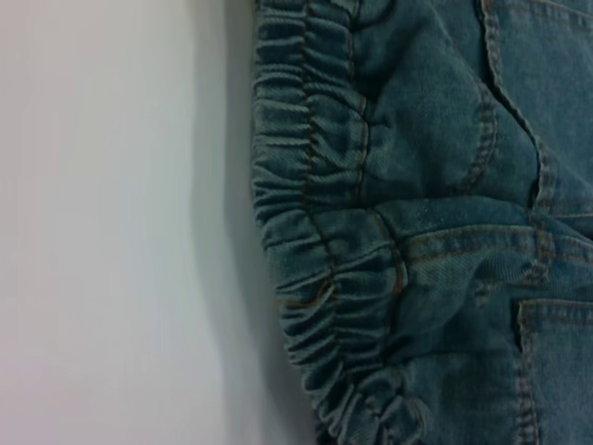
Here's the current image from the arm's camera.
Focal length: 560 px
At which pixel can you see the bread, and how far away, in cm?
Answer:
Bread not visible.
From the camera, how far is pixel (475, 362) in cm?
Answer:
21.8cm.
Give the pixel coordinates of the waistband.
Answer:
(316, 232)
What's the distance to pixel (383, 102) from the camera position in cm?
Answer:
20.1cm.
